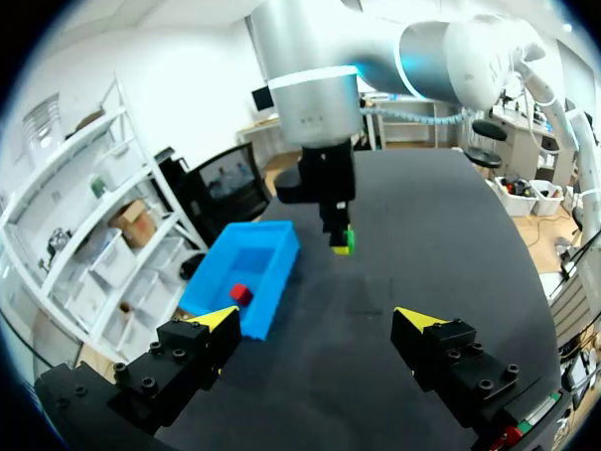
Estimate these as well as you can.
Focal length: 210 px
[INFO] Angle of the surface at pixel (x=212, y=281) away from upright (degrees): 6°
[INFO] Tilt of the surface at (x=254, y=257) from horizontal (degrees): 2°
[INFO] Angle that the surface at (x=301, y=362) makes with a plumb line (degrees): 90°
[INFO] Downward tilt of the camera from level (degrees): 36°
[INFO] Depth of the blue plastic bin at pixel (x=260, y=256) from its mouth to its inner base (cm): 6.7 centimetres
